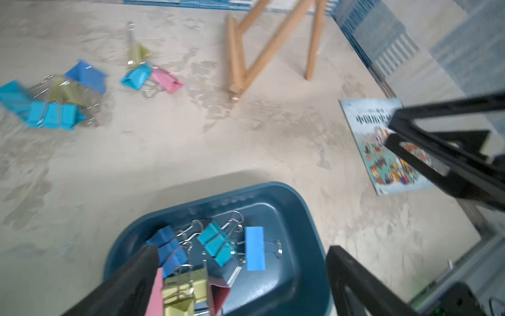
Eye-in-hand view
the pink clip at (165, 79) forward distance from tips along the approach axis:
28.0 centimetres
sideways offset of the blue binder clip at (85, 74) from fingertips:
23.3 centimetres to the left
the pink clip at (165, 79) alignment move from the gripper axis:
14.2 centimetres to the left, then 5.4 centimetres up
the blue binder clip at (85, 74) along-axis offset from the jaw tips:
21.7 centimetres
